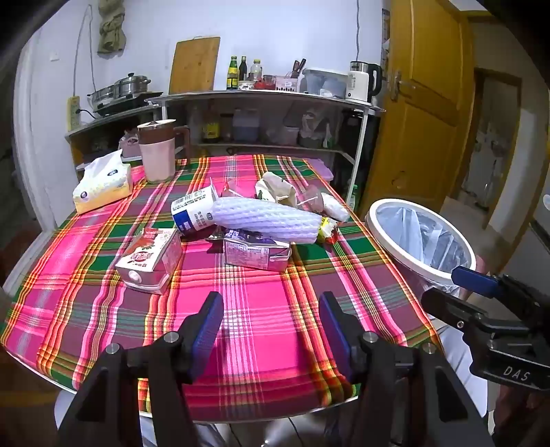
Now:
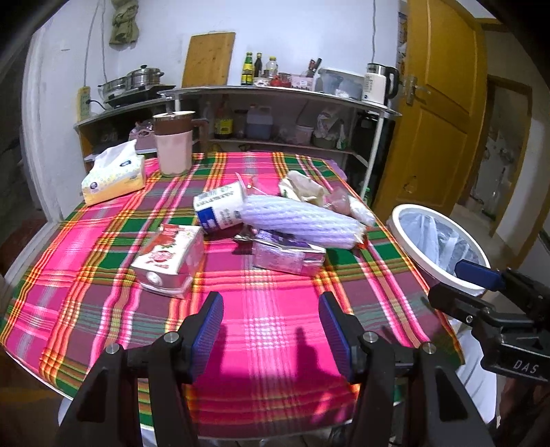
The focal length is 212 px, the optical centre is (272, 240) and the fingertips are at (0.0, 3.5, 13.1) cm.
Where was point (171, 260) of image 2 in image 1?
[149, 259]
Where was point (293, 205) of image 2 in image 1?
[257, 205]
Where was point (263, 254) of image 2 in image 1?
[232, 252]
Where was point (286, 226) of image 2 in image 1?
[251, 224]
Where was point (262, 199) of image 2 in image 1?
[230, 200]
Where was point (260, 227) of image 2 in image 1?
[228, 226]
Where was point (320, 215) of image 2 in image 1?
[283, 213]
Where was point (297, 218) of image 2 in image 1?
[261, 216]
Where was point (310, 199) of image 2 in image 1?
[283, 198]
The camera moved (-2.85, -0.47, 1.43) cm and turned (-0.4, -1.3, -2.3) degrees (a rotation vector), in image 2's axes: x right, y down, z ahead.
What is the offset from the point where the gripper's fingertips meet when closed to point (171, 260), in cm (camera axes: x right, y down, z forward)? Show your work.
Same point in image 1: (149, 259)
Lens distortion: too large to triangulate
Depth ~ 17.2 cm
Right of the camera ~ -9.0 cm
Down from the camera ~ 1.8 cm
Offset = (right, down, depth) - fingertips = (-9.0, 1.8, 17.2) - (0.0, 3.5, 13.1) = (-9.0, -1.7, 4.1) cm
Would closing now pinch that exact spot? no
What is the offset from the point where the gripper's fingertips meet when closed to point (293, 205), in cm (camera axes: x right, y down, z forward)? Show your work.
Same point in image 1: (257, 205)
Lens distortion: small
Without the rotation = (257, 205) rotated by (0.4, 1.3, 2.3) degrees = (263, 203)
Shift in x = 263 - 293 = -30 px
Pixels from centre = 263 - 272 = -9 px
Depth = (focal length * move right - pixels from centre * move ahead) / shift = (212 * (-2.85) - (-9) * 1.43) / (-30) = (-604.2 - (-12.87)) / (-30) = -591.33 / (-30) = 19.7 cm
Right of the camera = (x - centre x) * depth / focal length = (293 - 272) * 19.7 / 212 = 2.0 cm
Down from the camera = (y - centre y) * depth / focal length = (205 - 240) * 19.7 / 212 = -3.3 cm
Offset = (right, down, depth) - fingertips = (2.0, -3.3, 19.7) - (0.0, 3.5, 13.1) = (2.0, -6.8, 6.6) cm
Would closing now pinch that exact spot? no
